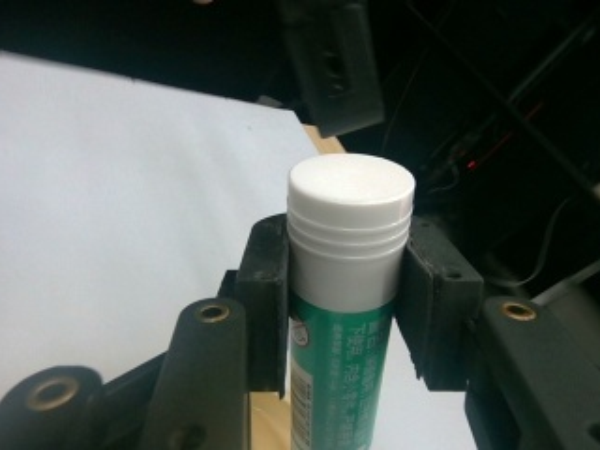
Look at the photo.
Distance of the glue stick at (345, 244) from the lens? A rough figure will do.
Roughly 8 cm.
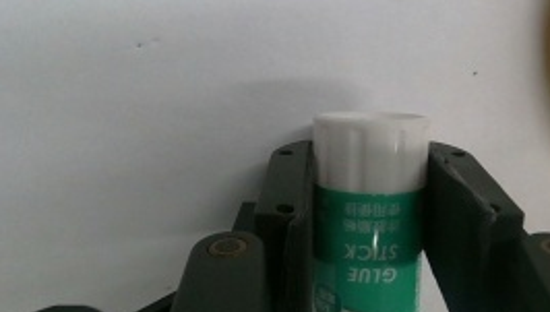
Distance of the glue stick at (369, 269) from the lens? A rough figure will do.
Roughly 8 cm.
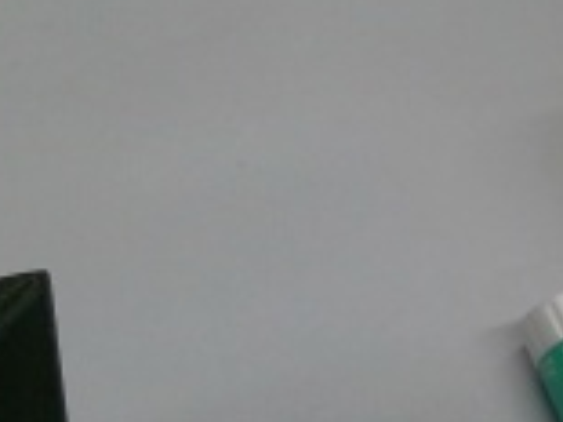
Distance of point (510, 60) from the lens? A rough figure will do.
Roughly 34 cm.
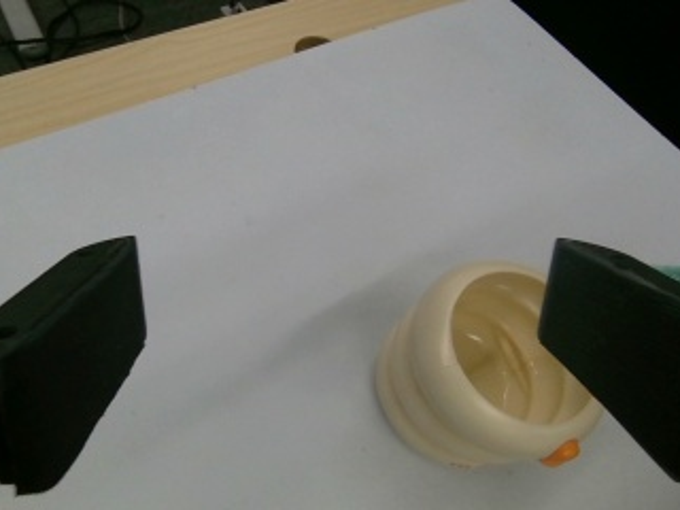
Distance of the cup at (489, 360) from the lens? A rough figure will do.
Roughly 33 cm.
